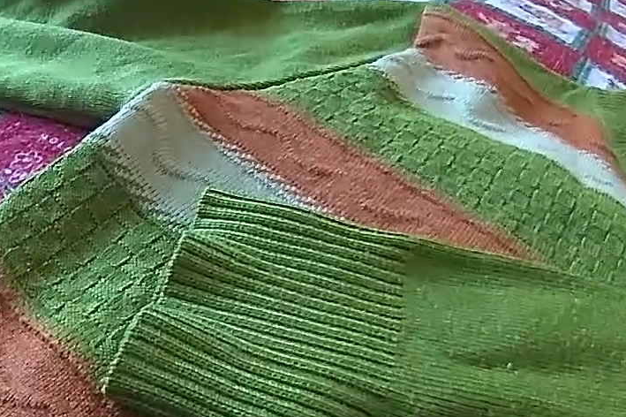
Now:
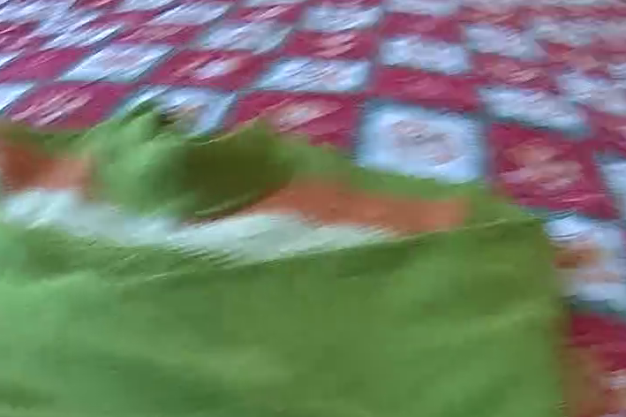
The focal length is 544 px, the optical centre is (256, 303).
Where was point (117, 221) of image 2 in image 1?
out of view
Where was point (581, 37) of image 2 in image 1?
out of view
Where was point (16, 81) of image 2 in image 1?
out of view
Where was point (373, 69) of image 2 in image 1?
out of view
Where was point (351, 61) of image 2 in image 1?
out of view
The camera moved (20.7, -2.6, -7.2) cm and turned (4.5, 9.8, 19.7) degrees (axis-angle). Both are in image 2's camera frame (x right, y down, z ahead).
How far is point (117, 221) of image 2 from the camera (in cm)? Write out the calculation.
In image 1: out of view, so can't triangulate
Depth ≈ 29.2 cm
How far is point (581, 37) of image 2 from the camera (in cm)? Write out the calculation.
In image 1: out of view, so can't triangulate
Depth ≈ 57.3 cm
